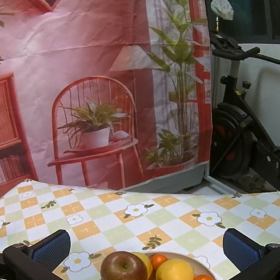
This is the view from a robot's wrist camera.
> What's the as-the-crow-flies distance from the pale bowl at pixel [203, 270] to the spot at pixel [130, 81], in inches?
~36.9 inches
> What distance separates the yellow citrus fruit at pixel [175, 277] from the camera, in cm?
Approximately 29.3 centimetres.
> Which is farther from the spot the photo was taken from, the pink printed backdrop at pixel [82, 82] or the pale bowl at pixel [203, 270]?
The more distant is the pink printed backdrop.
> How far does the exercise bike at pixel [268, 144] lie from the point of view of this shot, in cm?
Around 105.4 centimetres.
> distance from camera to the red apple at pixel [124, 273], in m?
It's about 0.269 metres away.
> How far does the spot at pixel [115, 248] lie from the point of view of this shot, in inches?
About 17.1 inches from the camera.
